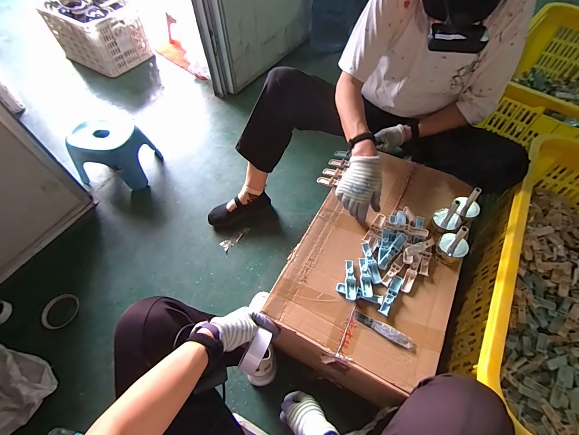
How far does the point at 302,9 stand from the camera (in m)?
1.587

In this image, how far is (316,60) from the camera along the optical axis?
1.564 m

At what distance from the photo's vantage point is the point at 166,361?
0.462 meters

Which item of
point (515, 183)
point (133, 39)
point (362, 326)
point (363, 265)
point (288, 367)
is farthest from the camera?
point (133, 39)

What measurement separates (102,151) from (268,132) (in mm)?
614

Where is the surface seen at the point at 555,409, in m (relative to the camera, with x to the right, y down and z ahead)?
(0.662, 0.477, 0.719)

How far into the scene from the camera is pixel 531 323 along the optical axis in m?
0.780

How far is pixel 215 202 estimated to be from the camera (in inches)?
44.58

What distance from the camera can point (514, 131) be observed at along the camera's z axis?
104.4cm

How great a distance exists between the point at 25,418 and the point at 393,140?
4.251 ft

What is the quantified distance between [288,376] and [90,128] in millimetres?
1063

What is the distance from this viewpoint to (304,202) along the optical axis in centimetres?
115.4

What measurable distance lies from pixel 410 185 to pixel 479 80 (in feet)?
1.099

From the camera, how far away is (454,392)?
0.449 meters

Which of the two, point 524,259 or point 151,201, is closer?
point 524,259

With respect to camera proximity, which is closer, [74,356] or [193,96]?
[74,356]

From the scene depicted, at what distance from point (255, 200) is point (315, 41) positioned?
1.220m

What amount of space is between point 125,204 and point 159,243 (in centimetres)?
21.4

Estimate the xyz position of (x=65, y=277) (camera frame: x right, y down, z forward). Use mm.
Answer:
(-753, 203, 972)

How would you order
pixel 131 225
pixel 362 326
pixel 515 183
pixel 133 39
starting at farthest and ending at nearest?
1. pixel 133 39
2. pixel 131 225
3. pixel 515 183
4. pixel 362 326

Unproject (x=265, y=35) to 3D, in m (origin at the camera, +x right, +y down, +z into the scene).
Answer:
(-0.121, -0.897, 1.429)

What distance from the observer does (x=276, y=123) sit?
0.923m
